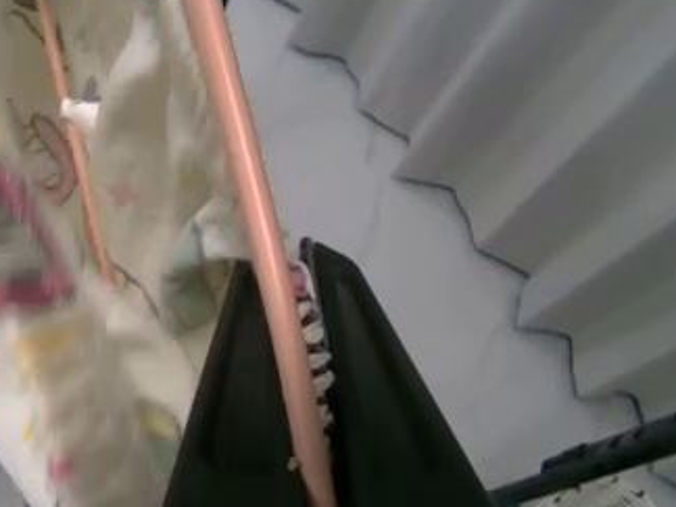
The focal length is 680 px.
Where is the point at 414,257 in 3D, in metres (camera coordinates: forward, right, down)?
(1.468, 0.155, 0.010)

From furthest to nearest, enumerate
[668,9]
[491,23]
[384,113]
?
1. [384,113]
2. [491,23]
3. [668,9]

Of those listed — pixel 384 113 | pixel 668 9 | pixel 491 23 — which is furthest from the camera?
pixel 384 113

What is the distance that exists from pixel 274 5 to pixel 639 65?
0.885m

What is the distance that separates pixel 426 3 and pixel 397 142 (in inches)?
12.67

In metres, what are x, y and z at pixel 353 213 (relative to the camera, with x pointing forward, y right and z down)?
(1.467, 0.029, -0.083)

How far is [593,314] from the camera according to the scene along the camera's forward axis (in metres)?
1.394

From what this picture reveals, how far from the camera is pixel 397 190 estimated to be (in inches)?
60.77

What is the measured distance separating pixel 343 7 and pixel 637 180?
0.724m

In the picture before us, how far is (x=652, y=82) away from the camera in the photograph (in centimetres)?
115.5

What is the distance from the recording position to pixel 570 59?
1.283 metres

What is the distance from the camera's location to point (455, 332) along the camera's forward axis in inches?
55.57

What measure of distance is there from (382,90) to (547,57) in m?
0.394

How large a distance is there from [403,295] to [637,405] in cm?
53.9

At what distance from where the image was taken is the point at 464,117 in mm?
1444

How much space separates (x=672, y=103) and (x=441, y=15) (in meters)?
0.470

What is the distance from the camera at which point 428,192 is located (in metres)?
1.571

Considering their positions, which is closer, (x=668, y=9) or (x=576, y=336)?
(x=668, y=9)

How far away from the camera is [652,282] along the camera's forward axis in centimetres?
128.7

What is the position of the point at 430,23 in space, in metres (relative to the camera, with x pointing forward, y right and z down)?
(1.434, 0.182, -0.466)

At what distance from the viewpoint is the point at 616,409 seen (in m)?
1.469

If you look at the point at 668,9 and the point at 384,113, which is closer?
the point at 668,9
